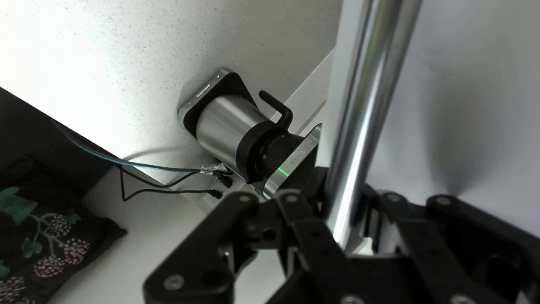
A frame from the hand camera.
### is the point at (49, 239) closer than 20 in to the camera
No

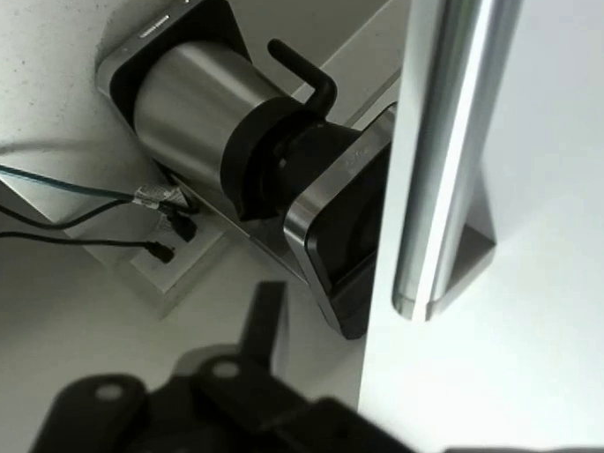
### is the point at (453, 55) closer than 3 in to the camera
No

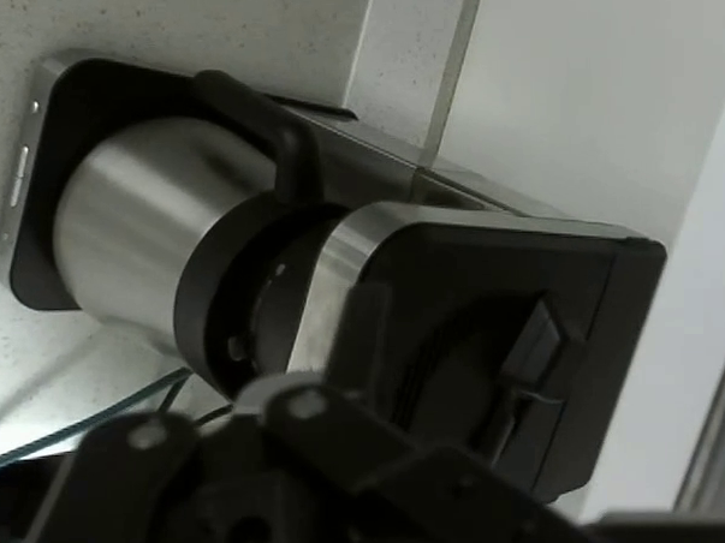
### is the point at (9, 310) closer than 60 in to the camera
Yes

